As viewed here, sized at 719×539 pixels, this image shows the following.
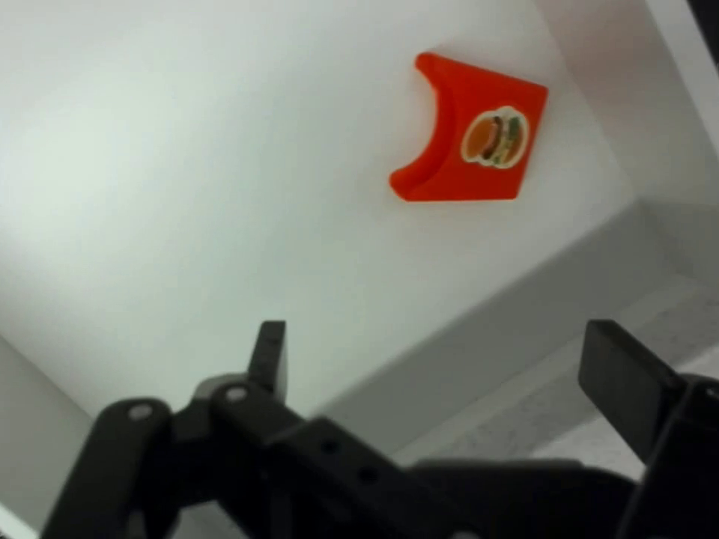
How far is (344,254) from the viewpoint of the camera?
33.6cm

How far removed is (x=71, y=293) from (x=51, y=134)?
96mm

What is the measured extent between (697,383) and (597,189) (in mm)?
240

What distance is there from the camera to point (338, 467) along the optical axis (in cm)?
8.7

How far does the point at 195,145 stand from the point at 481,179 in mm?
162

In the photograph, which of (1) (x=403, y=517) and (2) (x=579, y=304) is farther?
(2) (x=579, y=304)

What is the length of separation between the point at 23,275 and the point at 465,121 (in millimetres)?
271

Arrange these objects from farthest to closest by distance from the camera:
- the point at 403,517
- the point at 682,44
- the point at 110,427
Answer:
1. the point at 682,44
2. the point at 110,427
3. the point at 403,517

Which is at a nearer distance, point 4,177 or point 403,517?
point 403,517

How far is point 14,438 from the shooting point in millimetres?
301

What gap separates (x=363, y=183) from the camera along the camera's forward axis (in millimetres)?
322

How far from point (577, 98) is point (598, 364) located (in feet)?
0.706

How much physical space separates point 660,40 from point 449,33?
10.6 centimetres

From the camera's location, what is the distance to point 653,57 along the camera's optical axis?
0.240m

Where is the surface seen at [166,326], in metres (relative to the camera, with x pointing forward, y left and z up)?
(0.341, 0.122, -0.036)

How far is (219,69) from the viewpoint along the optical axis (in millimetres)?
288

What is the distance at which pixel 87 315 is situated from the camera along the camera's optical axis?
332mm

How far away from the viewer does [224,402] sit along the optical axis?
0.364 ft

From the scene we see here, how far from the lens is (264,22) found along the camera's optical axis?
0.283 m

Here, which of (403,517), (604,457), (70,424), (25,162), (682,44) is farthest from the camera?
(70,424)

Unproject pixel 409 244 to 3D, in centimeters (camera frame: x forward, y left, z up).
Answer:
(33.8, -3.0, 1.5)

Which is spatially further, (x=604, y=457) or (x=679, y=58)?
(x=679, y=58)

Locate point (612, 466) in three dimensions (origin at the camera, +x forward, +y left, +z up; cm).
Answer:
(20.1, -8.9, -7.0)
